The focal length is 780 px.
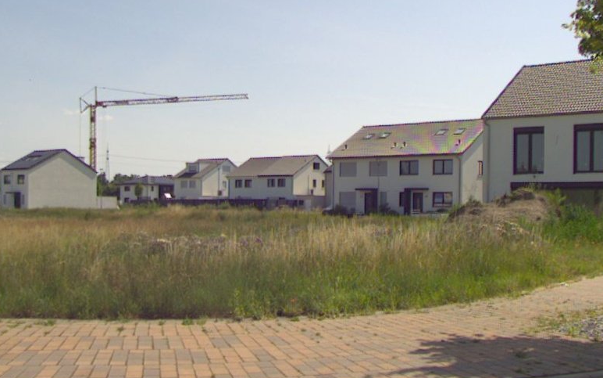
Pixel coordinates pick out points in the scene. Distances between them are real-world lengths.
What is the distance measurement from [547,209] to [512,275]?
66.3 feet

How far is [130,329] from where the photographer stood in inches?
352

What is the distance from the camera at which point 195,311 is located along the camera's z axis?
9853 mm

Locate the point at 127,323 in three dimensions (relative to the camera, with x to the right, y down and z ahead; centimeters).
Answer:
(-212, 158, 925)

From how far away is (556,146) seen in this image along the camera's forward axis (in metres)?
41.3

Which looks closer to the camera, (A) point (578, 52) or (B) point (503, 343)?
(B) point (503, 343)

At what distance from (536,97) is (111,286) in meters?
36.6

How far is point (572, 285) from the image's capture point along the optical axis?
47.3 feet

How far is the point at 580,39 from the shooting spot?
11171 mm

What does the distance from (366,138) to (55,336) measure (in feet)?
237

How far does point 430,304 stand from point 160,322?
4051 mm

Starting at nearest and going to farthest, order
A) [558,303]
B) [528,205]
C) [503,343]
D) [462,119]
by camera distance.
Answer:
[503,343], [558,303], [528,205], [462,119]

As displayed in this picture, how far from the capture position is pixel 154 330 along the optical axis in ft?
29.1

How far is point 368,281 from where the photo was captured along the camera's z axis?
11501mm

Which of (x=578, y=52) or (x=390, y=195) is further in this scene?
(x=390, y=195)

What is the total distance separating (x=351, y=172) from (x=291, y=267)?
6600cm

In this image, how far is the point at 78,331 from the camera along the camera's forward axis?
8.76 metres

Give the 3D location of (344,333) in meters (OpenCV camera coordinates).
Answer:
(0.47, 1.59, 8.93)

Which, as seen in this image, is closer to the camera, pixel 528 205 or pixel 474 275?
pixel 474 275

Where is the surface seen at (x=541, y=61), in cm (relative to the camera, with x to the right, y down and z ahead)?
(1409, -725, 4783)

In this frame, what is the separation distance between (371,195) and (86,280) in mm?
65529

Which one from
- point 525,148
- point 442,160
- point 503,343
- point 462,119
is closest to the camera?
point 503,343

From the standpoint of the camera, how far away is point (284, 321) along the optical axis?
969 cm
